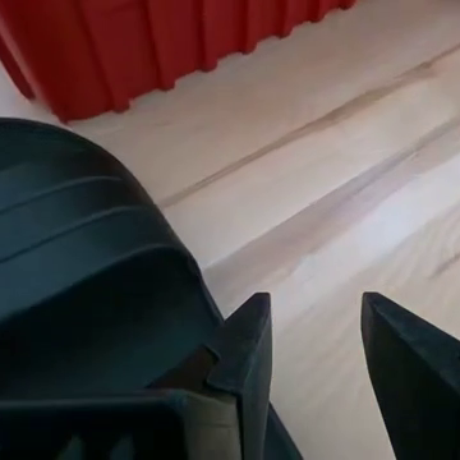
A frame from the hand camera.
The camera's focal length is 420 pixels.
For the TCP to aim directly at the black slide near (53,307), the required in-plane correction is 8.8 cm left and 1.7 cm down.
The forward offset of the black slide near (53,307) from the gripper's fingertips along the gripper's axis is 2.7 cm.
